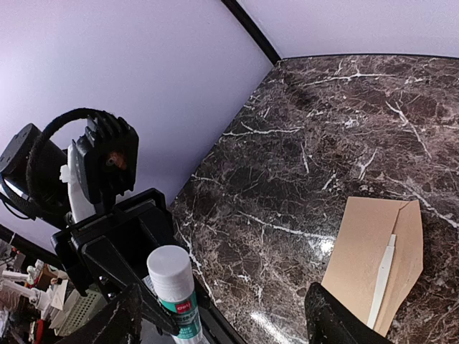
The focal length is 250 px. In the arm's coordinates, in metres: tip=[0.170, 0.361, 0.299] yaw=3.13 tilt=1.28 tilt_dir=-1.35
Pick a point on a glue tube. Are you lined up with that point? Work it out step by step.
Glue tube: at (168, 263)
Going straight down, the gripper lands at: (353, 324)
Error right in the image ~ -0.032 m
Error up in the image ~ 0.022 m
Image right, in the arm's axes = (cos(yaw), sin(yaw)) = (cos(3.13), sin(3.13)) = (-1.000, 0.012)
Image up, in the arm's axes = (-sin(yaw), cos(yaw)) = (-0.012, -1.000)
Move = error right * image right + error up * image up = -0.032 * (-1.000, 0.012) + 0.022 * (-0.012, -1.000) = (0.032, -0.022) m
Goal = tip + move = (0.170, 0.361) + (0.032, -0.022) = (0.202, 0.339) m
Length of the move = sqrt(0.032**2 + (-0.022)**2) = 0.039 m
Lined up (within 0.02 m)? 0.039 >= 0.02, so no
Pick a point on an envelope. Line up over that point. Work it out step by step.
Envelope: at (370, 218)
Going straight down, the gripper lands at: (353, 324)
Error right in the image ~ 0.065 m
Error up in the image ~ 0.147 m
Image right, in the arm's axes = (cos(yaw), sin(yaw)) = (cos(3.13), sin(3.13)) = (-1.000, 0.012)
Image up, in the arm's axes = (-sin(yaw), cos(yaw)) = (-0.012, -1.000)
Move = error right * image right + error up * image up = 0.065 * (-1.000, 0.012) + 0.147 * (-0.012, -1.000) = (-0.067, -0.146) m
Goal = tip + move = (0.170, 0.361) + (-0.067, -0.146) = (0.103, 0.215) m
Length of the move = sqrt((-0.067)**2 + (-0.146)**2) = 0.161 m
Lined up to begin with (within 0.02 m)? 0.161 >= 0.02, so no
